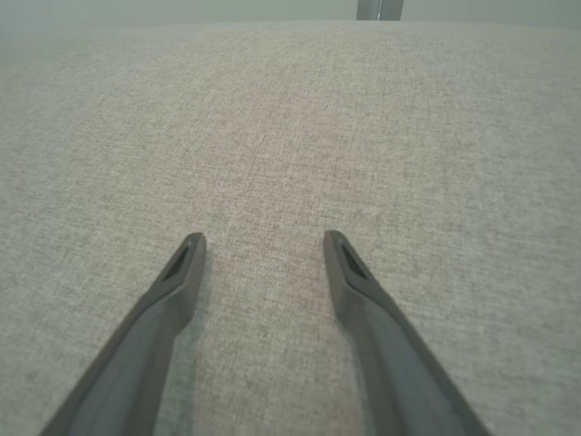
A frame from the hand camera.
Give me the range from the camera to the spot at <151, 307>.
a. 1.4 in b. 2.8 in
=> b. 2.8 in
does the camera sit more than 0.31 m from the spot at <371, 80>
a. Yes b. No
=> b. No
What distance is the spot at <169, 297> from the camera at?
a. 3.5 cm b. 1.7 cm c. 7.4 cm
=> c. 7.4 cm
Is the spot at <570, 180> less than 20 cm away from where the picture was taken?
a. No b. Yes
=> b. Yes
